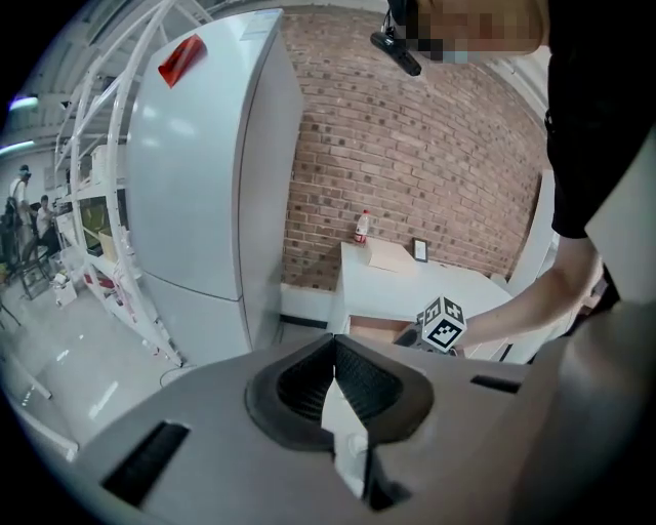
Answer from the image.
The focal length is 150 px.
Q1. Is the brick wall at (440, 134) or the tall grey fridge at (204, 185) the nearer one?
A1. tall grey fridge

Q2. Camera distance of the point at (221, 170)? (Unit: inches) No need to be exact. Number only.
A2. 11

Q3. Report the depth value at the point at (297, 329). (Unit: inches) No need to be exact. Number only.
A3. 47

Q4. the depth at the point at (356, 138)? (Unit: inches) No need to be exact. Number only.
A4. 29

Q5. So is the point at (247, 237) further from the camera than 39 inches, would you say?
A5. no

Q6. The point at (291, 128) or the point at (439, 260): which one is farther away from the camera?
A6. point at (439, 260)

